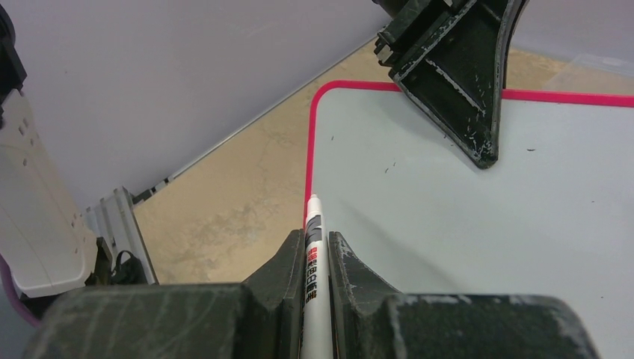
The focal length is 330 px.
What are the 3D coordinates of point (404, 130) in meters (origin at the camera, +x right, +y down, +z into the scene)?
(0.058, -0.038, 0.232)

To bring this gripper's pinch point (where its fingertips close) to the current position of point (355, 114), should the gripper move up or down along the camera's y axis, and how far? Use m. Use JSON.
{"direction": "up", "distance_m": 0.079}

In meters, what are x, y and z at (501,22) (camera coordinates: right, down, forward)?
(0.098, -0.089, 0.176)

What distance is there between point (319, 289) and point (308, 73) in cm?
70.5

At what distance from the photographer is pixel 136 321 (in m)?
0.032

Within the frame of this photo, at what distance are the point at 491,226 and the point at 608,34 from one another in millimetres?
483

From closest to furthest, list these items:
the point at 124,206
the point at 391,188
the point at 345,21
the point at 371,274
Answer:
the point at 371,274 < the point at 391,188 < the point at 124,206 < the point at 345,21

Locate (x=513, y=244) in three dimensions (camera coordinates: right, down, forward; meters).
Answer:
(0.118, 0.038, 0.200)

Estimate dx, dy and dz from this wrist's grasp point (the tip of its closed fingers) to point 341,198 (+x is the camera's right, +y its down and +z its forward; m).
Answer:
(0.016, -0.015, 0.107)

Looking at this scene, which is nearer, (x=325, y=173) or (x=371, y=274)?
(x=371, y=274)

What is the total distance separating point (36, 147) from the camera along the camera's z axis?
258mm

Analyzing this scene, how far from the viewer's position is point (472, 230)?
211 mm

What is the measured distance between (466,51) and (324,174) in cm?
13.0

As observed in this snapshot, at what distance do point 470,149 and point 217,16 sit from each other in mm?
540

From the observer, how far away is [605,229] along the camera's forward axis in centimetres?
17.9

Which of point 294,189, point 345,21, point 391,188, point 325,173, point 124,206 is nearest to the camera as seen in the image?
point 391,188

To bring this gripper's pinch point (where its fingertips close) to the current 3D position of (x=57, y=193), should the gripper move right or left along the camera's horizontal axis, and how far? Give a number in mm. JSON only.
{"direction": "left", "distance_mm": 235}

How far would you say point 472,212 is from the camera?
211 mm

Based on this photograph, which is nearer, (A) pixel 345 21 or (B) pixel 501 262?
(B) pixel 501 262

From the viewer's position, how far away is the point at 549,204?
0.627 ft

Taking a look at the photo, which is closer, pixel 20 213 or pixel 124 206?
pixel 20 213

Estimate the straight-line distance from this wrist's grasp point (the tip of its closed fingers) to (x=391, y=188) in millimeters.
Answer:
106

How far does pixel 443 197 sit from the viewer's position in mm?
221

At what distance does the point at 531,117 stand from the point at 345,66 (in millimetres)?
542

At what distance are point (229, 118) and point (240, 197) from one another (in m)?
0.233

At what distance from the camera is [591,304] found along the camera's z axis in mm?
181

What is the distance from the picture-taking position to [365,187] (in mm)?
246
